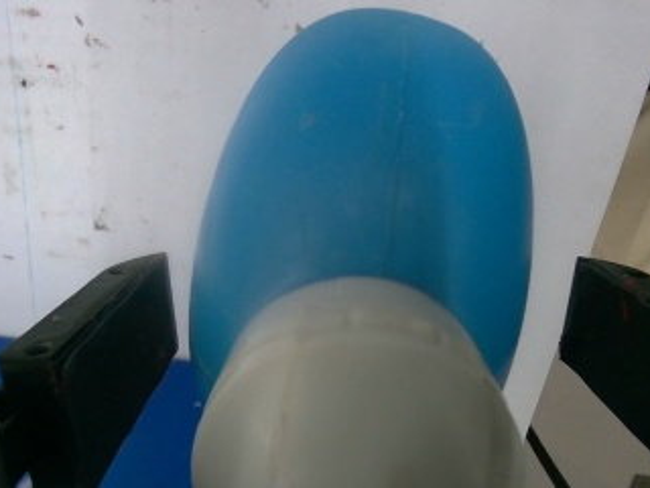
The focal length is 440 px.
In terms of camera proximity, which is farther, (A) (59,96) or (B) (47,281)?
(B) (47,281)

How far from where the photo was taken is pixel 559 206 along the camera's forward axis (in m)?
0.231

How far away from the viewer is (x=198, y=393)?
23.2 cm

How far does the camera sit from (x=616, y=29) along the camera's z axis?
206 millimetres

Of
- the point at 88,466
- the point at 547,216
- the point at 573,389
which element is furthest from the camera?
the point at 573,389

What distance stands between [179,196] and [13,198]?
8.8 centimetres

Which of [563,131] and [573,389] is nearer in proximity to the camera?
[563,131]

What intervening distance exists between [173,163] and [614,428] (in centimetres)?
119.3

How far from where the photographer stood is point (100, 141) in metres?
0.220

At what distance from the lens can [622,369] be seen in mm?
81

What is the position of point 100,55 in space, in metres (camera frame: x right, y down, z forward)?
(-0.107, -0.089, 0.208)

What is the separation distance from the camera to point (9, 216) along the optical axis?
0.231m

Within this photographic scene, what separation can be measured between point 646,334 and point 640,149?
0.364m

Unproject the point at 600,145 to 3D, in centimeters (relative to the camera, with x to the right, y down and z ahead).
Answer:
(13.9, -5.0, 22.2)

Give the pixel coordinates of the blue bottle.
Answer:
[370,204]

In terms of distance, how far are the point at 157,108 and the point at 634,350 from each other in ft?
0.695

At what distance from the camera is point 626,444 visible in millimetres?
1037

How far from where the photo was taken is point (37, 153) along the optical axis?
222mm
